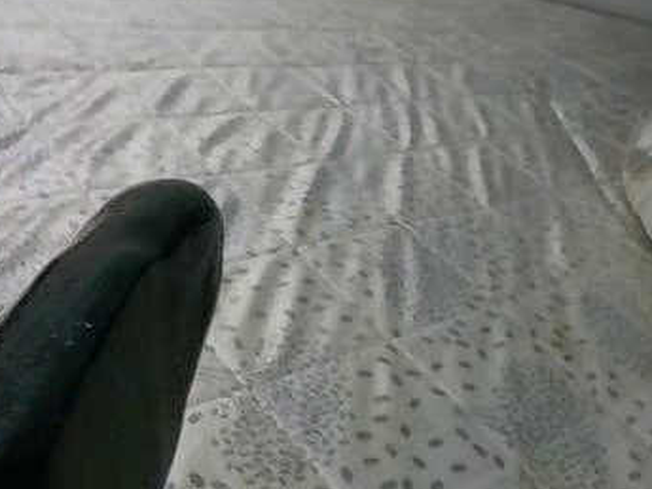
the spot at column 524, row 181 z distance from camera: 69 cm
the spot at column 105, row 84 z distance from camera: 67 cm
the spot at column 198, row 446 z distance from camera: 37 cm
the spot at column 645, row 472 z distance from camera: 42 cm
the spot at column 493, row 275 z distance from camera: 55 cm
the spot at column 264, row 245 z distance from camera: 52 cm
